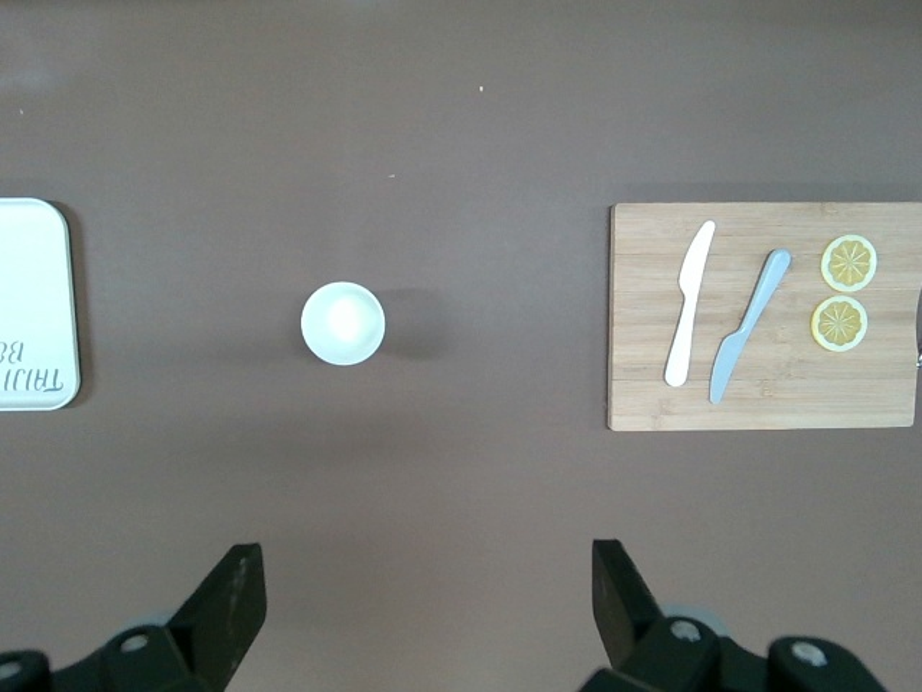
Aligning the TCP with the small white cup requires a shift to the left.
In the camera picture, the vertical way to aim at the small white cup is up.
